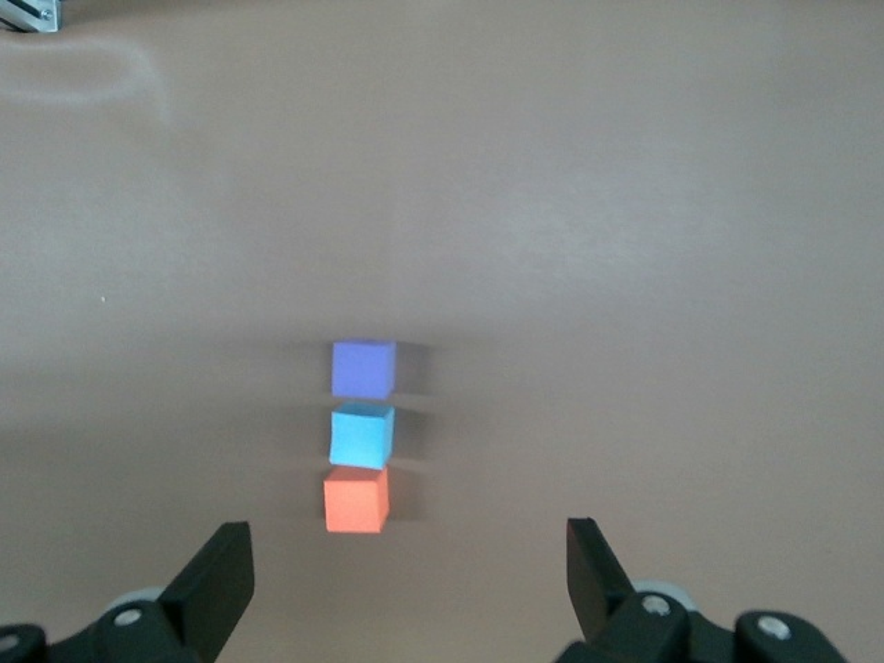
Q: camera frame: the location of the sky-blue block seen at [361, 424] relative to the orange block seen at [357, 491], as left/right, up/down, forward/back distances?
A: right by 0.6 cm / up by 7.8 cm / back by 0.8 cm
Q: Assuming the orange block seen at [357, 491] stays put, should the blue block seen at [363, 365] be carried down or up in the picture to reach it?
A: down
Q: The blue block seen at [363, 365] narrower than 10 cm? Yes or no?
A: yes
